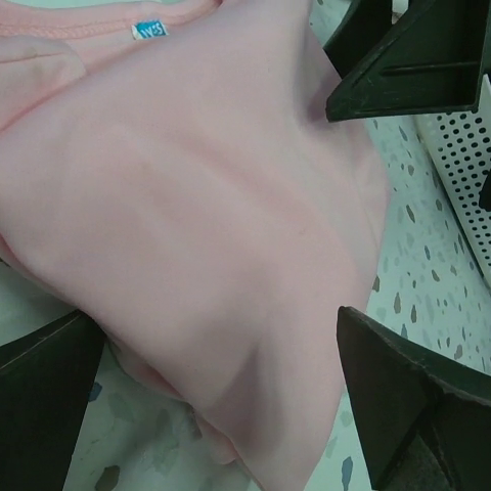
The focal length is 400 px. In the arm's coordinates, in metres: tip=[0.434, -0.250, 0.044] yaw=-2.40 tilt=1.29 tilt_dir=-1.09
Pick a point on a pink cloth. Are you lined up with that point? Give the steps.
Pink cloth: at (168, 179)
Going straight down, the gripper lands at: (206, 317)
Error right in the picture ≈ -0.023 m
Error up in the picture ≈ 0.049 m
Picture right, in the arm's axes = (cos(yaw), sin(yaw)) = (cos(-2.40), sin(-2.40)) = (-0.737, -0.675)
Picture up, in the arm's axes = (-sin(yaw), cos(yaw)) = (0.675, -0.737)
Move = error right · picture right + error up · picture up = -0.023 · (-0.737, -0.675) + 0.049 · (0.675, -0.737) = (0.050, -0.021) m
New position = tip + move = (0.434, -0.250) + (0.050, -0.021) = (0.484, -0.271) m
Length of the move = √(0.050² + (-0.021)²) = 0.054 m
Lined up (within 0.02 m)? 0.054 ≥ 0.02, so no
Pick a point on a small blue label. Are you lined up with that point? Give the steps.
Small blue label: at (154, 28)
Going straight down, the gripper lands at: (206, 317)
Error right in the picture ≈ -0.021 m
Error up in the picture ≈ 0.153 m
Picture right, in the arm's axes = (cos(yaw), sin(yaw)) = (cos(-2.40), sin(-2.40)) = (-0.737, -0.675)
Picture up, in the arm's axes = (-sin(yaw), cos(yaw)) = (0.675, -0.737)
Move = error right · picture right + error up · picture up = -0.021 · (-0.737, -0.675) + 0.153 · (0.675, -0.737) = (0.119, -0.099) m
New position = tip + move = (0.434, -0.250) + (0.119, -0.099) = (0.553, -0.349) m
Length of the move = √(0.119² + (-0.099)²) = 0.155 m
Lined up (within 0.02 m)? 0.155 ≥ 0.02, so no
